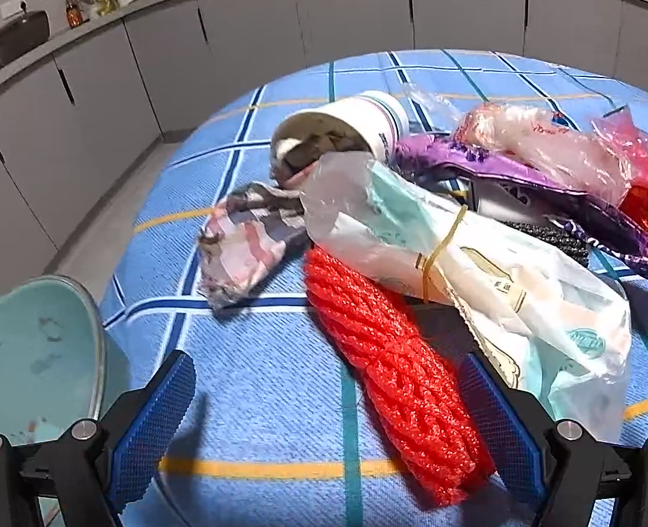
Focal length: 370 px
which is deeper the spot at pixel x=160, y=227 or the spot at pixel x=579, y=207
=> The spot at pixel x=160, y=227
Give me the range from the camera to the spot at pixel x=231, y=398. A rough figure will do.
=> 14 centimeters
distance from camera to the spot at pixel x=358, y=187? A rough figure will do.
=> 14 centimeters
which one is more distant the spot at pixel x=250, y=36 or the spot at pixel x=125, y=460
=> The spot at pixel x=250, y=36
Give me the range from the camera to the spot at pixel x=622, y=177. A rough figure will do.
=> 14 centimeters
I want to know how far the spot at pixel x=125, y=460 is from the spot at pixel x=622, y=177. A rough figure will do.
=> 23 centimeters
